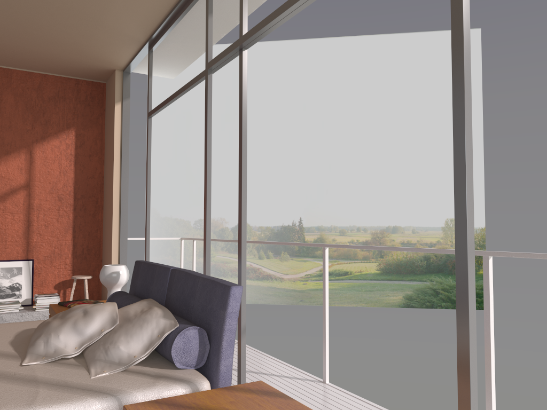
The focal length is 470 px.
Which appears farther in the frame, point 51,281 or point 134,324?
point 51,281

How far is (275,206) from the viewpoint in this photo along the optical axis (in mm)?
22578

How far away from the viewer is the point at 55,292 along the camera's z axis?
591 centimetres

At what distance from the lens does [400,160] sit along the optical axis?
857 inches

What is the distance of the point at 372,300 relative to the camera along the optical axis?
21.7 meters

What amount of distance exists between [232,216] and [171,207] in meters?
3.16

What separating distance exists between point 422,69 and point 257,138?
8292 mm

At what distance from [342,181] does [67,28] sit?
719 inches

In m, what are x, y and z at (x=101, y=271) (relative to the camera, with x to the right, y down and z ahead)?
(-1.34, 0.52, 3.68)

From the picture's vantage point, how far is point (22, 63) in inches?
222

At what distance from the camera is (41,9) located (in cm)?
424

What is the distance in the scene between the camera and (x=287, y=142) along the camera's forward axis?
74.3 ft

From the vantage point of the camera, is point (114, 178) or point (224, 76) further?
point (224, 76)

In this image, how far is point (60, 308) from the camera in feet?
12.3

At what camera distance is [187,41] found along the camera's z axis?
4980 mm

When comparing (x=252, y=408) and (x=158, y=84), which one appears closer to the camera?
(x=252, y=408)

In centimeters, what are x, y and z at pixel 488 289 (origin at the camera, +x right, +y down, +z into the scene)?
(105, 42, 232)

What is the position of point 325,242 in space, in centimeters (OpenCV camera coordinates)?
(243, 173, 2213)

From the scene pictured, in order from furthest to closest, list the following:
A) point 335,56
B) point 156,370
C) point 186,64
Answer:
1. point 335,56
2. point 186,64
3. point 156,370

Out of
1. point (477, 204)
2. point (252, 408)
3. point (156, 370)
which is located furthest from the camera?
point (477, 204)

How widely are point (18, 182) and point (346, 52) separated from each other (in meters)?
19.2

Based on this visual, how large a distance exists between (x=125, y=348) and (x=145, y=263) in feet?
3.98

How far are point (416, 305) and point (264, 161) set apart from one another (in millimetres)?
9667
